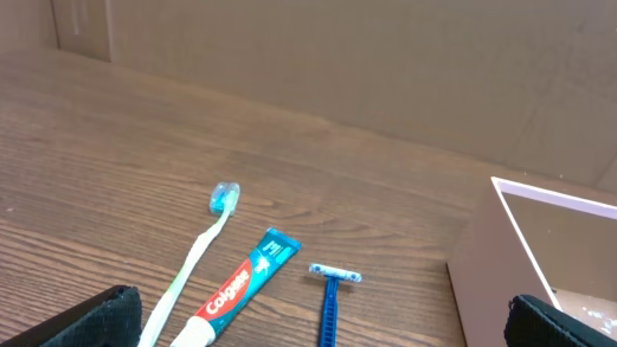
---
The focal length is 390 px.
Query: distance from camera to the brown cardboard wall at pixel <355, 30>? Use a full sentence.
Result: The distance from the camera to the brown cardboard wall at pixel <355, 30> comes out to 54.3 cm.
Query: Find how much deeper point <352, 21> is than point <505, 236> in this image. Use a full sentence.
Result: The depth gap between point <505, 236> and the farther point <352, 21> is 27.4 cm.
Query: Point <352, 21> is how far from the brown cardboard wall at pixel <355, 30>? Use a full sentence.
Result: Measured in 3D, the distance from the brown cardboard wall at pixel <355, 30> to point <352, 21> is 1.2 cm.
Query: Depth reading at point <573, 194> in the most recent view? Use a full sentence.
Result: The depth of point <573, 194> in the most recent view is 56.4 cm.
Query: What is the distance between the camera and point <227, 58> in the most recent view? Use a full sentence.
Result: The camera is separated from point <227, 58> in the most recent view by 60.2 cm.
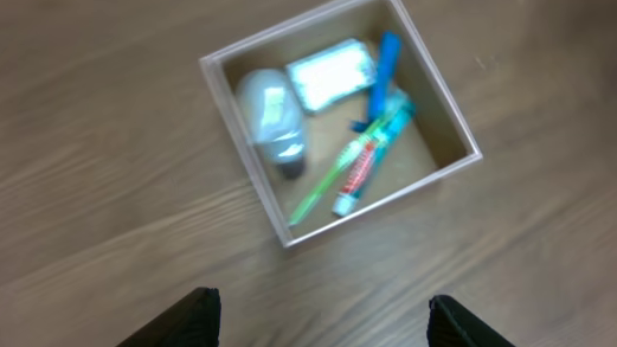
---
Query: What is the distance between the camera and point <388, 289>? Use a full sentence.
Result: The depth at point <388, 289> is 41.9 cm.
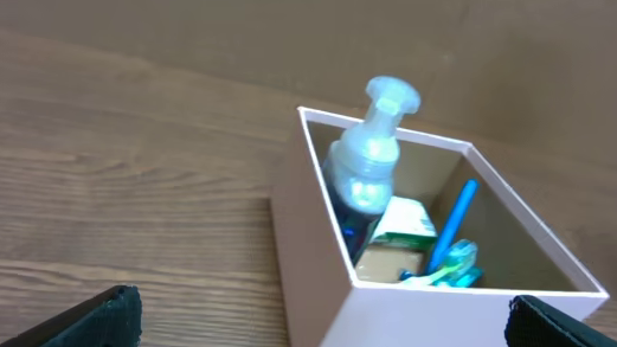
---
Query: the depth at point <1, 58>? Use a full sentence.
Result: In this image, the depth of point <1, 58> is roughly 44.6 cm.
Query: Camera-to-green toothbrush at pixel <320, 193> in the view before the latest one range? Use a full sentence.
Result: The distance between the lens and the green toothbrush at pixel <320, 193> in the view before the latest one is 43.7 cm.
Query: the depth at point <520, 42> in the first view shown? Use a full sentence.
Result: The estimated depth of point <520, 42> in the first view shown from the camera is 51.0 cm.
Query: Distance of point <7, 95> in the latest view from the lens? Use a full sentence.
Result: The depth of point <7, 95> in the latest view is 39.4 cm.
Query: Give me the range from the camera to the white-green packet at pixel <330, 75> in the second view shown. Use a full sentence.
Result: The white-green packet at pixel <330, 75> in the second view shown has a depth from the camera of 43.4 cm.
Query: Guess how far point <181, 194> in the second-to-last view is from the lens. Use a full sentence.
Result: The camera sees point <181, 194> in the second-to-last view at a depth of 44.1 cm.
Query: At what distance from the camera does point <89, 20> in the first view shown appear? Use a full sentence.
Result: The depth at point <89, 20> in the first view shown is 61.6 cm.
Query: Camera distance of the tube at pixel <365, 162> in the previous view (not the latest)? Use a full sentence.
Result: The estimated depth of the tube at pixel <365, 162> in the previous view (not the latest) from the camera is 41.9 cm.
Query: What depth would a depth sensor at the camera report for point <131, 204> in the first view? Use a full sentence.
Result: Measured from the camera, point <131, 204> in the first view is 36.5 cm away.
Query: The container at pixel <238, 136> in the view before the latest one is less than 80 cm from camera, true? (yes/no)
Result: yes
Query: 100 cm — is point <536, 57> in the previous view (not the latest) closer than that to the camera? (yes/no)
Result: yes
